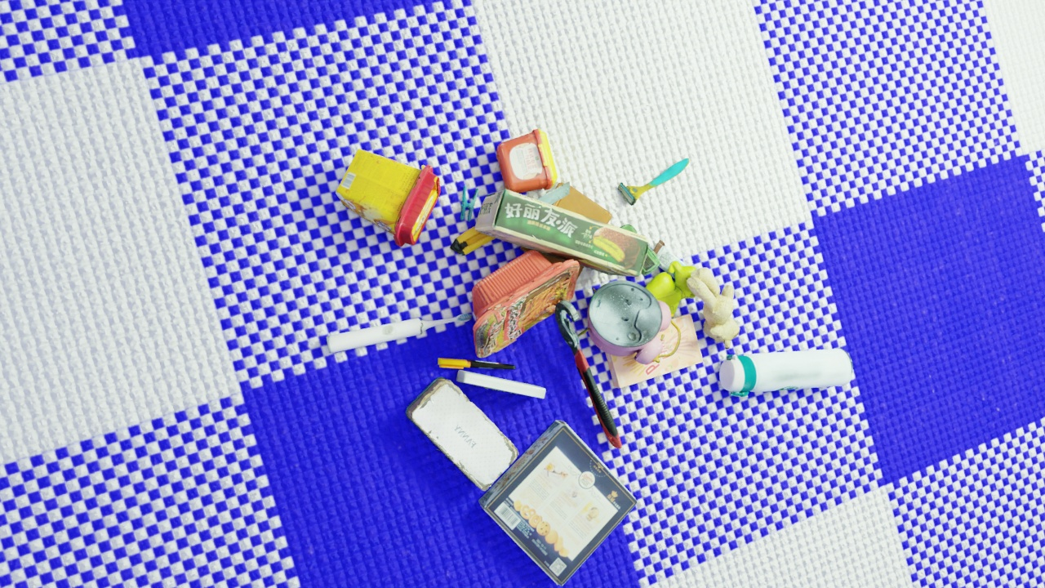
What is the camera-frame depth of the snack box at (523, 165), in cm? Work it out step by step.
Opposite edges: (532, 130), (548, 188)
Real span across the view ≈ 9.5 cm
Apparent span = √((548 − 532)² + (188 − 130)²) = 60 px
Focal length ≈ 750 px
Distance from the camera = focal length × real span / apparent span = 750 × 9.5 / 60 = 118.8 cm
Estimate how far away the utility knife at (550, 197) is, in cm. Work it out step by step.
Opposite edges: (451, 250), (570, 187)
Real span across the view ≈ 21.0 cm
Apparent span = √((570 − 451)² + (250 − 187)²) = 135 px
Distance from the camera = focal length × real span / apparent span = 750 × 21.0 / 135 = 116.7 cm
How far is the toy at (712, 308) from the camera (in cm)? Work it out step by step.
Opposite edges: (699, 267), (729, 348)
Real span across the view ≈ 14.0 cm
Apparent span = √((729 − 699)² + (348 − 267)²) = 86 px
Distance from the camera = focal length × real span / apparent span = 750 × 14.0 / 86 = 122.1 cm
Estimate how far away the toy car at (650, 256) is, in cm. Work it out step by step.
Opposite edges: (629, 224), (651, 273)
Real span across the view ≈ 8.8 cm
Apparent span = √((651 − 629)² + (273 − 224)²) = 54 px
Distance from the camera = focal length × real span / apparent span = 750 × 8.8 / 54 = 122.2 cm
